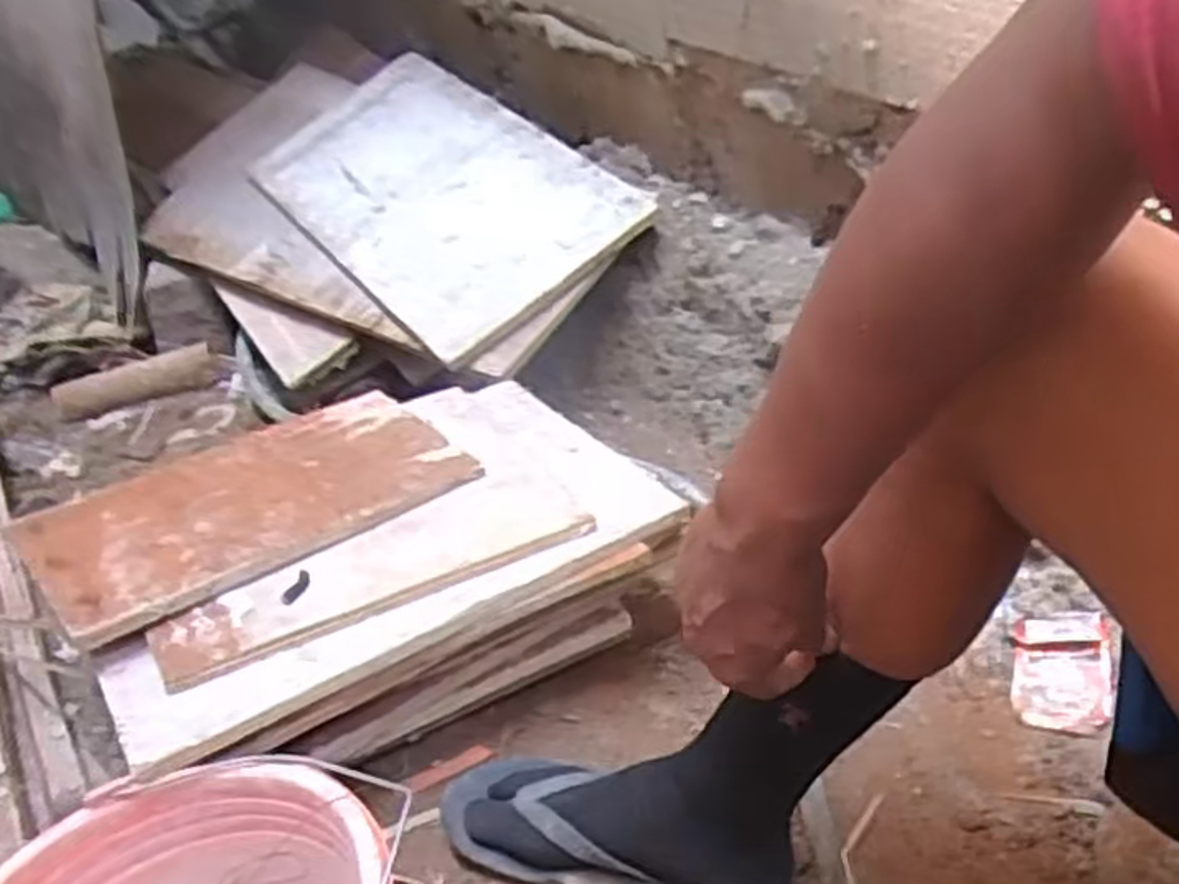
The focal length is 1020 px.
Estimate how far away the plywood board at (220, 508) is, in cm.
82.9
